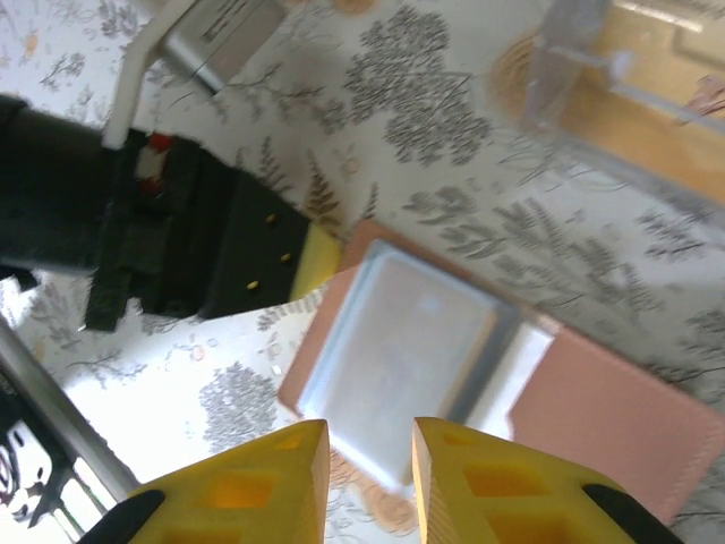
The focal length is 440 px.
[request] Please tell me the depth of the point at (x=156, y=156) as seen from the camera.
[reply] about 14.0cm
[request] The point at (x=436, y=52) is how far from the camera?
[reply] about 20.2cm
[request] What distance is there between the point at (x=436, y=52) and the point at (x=206, y=374)?
[reply] about 21.3cm
[request] In terms of depth, which comes first from the camera: the point at (x=331, y=274) or the point at (x=206, y=374)?
[reply] the point at (x=331, y=274)
[request] Say the depth of the point at (x=261, y=387).
[reply] about 24.3cm
[request] Now find how far the point at (x=261, y=387) is from the point at (x=156, y=156).
[reply] about 14.4cm
[request] What is the true 3D distance from the point at (x=348, y=317) to the point at (x=331, y=274)?
[reply] about 2.2cm
